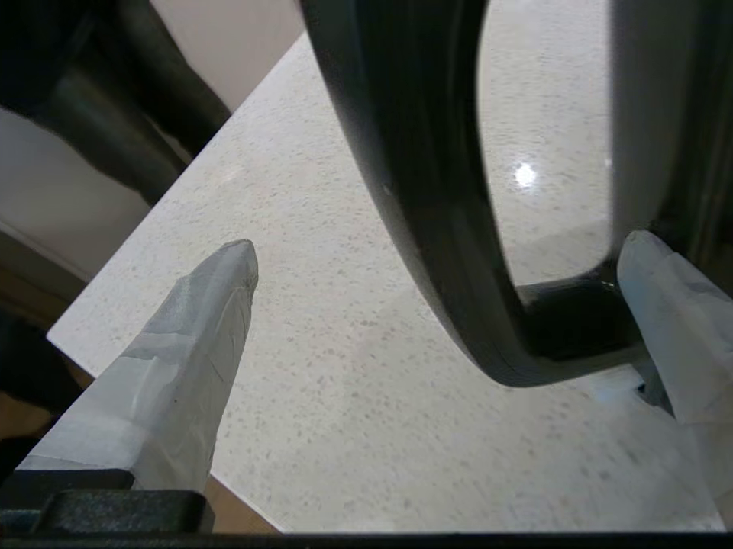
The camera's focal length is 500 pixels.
(1) What margin of depth does the point at (x=236, y=30) have over the point at (x=293, y=446), in millimeters? A rough figure will do. Spell it out.
Solution: one thousand three hundred twenty-one millimetres
(2) Which has the larger depth value, the point at (x=4, y=277) or the point at (x=321, y=168)?
Solution: the point at (x=4, y=277)
(3) Range to the point at (x=500, y=390), in millimeters? A rough figure will do. Spell it out.
Solution: two hundred thirty-three millimetres
(4) How far is the point at (x=279, y=235) from me, looking through this camera, in millimeters? A rough figure will do. Spell it out.
Solution: three hundred sixty-five millimetres
(5) Estimate depth: the point at (x=533, y=464). Measure in millimeters. A rough figure will do. Spell it out.
Solution: two hundred eight millimetres
(6) Measure how far the point at (x=4, y=277) and the point at (x=321, y=168) are from each other. Measure in millimeters. A rough figure will do. Spell it out.
Solution: one thousand three hundred seventy-six millimetres
